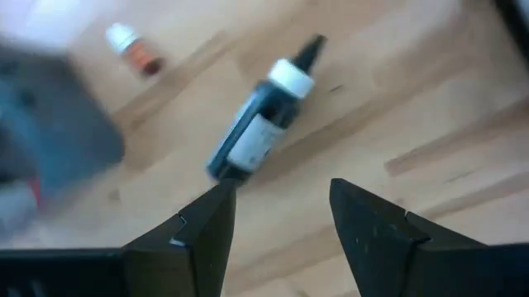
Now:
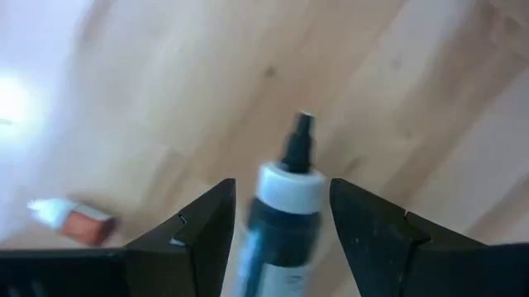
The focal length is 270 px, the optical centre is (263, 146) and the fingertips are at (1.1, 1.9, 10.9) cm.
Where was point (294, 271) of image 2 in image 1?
[271, 128]
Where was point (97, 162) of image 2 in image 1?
[165, 15]
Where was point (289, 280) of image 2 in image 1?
[264, 133]
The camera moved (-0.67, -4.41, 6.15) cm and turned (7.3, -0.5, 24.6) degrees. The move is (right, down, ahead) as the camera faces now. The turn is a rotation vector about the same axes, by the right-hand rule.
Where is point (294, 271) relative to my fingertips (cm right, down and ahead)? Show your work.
Match in image 1: (271, 128)
Lens distortion: small
Corrected for the turn = (271, 128) rotated by (-7.3, 0.5, -24.6) degrees = (272, 159)
Parallax in y = 159 - 271 = -112 px
Pixels from centre = 159 - 146 = 13 px
Depth = (focal length * move down - pixels from centre * move ahead) / parallax = (270 * (-4.41) - 13 * 6.15) / (-112) = (-1190.7 - 79.95) / (-112) = -1270.65 / (-112) = 11.3 cm
Right of the camera = (x - centre x) * depth / focal length = (294 - 263) * 11.3 / 270 = 1.3 cm
Down from the camera = (y - centre y) * depth / focal length = (271 - 146) * 11.3 / 270 = 5.2 cm
From the fingertips = (right, down, depth) - fingertips = (1.3, 5.2, 11.3) - (1.1, 1.9, 10.9) = (0.2, 3.3, 0.4) cm
If I closed now, would that point be between the fingertips? no
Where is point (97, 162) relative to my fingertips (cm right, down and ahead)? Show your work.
Match in image 1: (165, 15)
Lens distortion: small
Corrected for the turn = (165, 15) rotated by (-7.3, 0.5, -24.6) degrees = (135, 103)
Parallax in y = 103 - 162 = -59 px
Pixels from centre = 103 - 146 = -43 px
Depth = (focal length * move down - pixels from centre * move ahead) / parallax = (270 * (-4.41) - (-43) * 6.15) / (-59) = (-1190.7 - (-264.45)) / (-59) = -926.25 / (-59) = 15.7 cm
Right of the camera = (x - centre x) * depth / focal length = (97 - 263) * 15.7 / 270 = -9.7 cm
Down from the camera = (y - centre y) * depth / focal length = (162 - 146) * 15.7 / 270 = 0.9 cm
From the fingertips = (right, down, depth) - fingertips = (-9.7, 0.9, 15.7) - (1.1, 1.9, 10.9) = (-10.8, -1.0, 4.8) cm
If I closed now, would that point be between the fingertips? no
